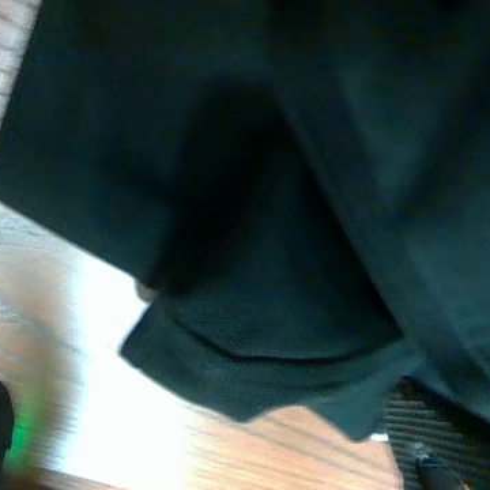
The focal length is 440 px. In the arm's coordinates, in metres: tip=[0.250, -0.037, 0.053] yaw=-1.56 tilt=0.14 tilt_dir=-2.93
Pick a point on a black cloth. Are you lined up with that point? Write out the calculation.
Black cloth: pixel (340, 165)
Going straight down, the gripper lands at: (193, 274)
Gap right in the image ≈ 0.040 m
Gap up in the image ≈ 0.033 m
Image right, in the arm's axes = (cos(yaw), sin(yaw)) = (cos(-1.56), sin(-1.56)) = (0.011, -1.000)
Image up, in the arm's axes = (-sin(yaw), cos(yaw)) = (1.000, 0.011)
Move = gap right × image right + gap up × image up = 0.040 × (0.011, -1.000) + 0.033 × (1.000, 0.011) = (0.033, -0.040) m
New position = tip + move = (0.250, -0.037) + (0.033, -0.040) = (0.283, -0.077) m
Length of the move = √(0.033² + (-0.040)²) = 0.052 m
Lined up (within 0.02 m)? 0.052 ≥ 0.02, so no
